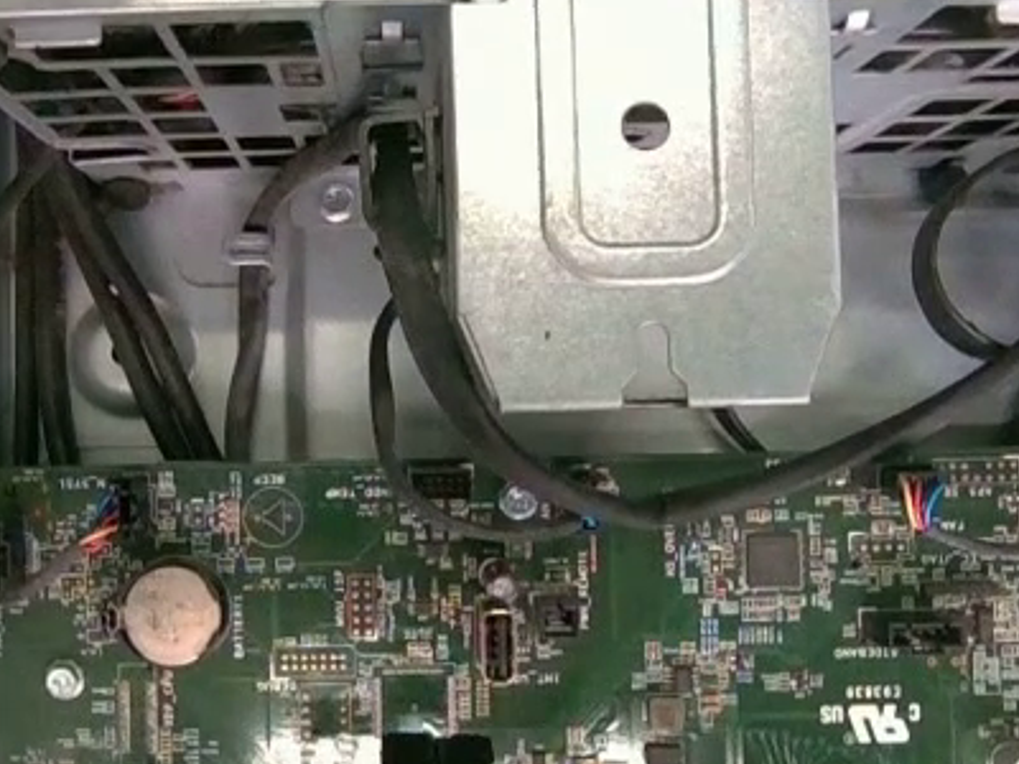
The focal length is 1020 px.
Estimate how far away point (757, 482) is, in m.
0.198
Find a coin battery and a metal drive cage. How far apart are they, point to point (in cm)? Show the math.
Coin battery: pixel (174, 612), depth ≈ 20.2 cm
Metal drive cage: pixel (638, 98), depth ≈ 12.7 cm
Difference across the image ≈ 11.0 cm
Depth difference = 20.2 − 12.7 = 7.5 cm
Distance = √(difference across the image² + depth difference²) = √(11.0² + 7.5²) = 13.3 cm
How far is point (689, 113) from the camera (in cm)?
12.7
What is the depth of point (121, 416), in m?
0.226
